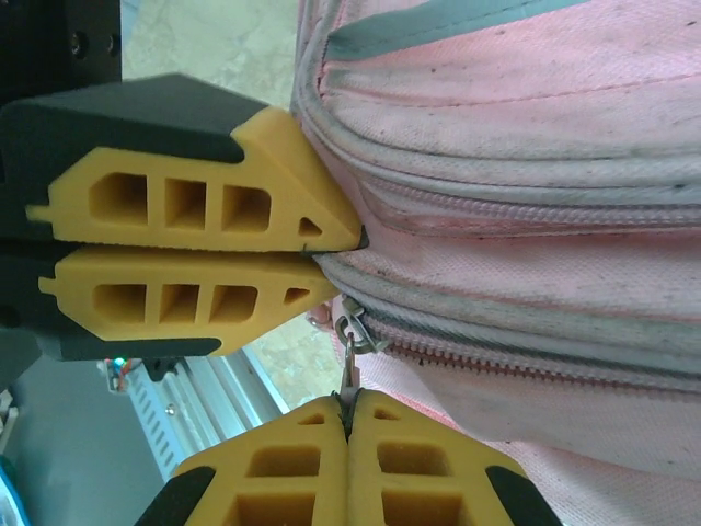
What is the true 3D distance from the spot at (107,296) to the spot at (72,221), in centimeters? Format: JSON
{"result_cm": 1.6}
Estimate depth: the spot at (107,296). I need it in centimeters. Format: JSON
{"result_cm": 7.9}
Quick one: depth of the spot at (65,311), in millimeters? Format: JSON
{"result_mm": 75}
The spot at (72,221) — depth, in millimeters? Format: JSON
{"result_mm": 70}
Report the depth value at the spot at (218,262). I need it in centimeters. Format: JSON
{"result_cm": 8.1}
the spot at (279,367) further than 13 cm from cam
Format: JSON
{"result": true}
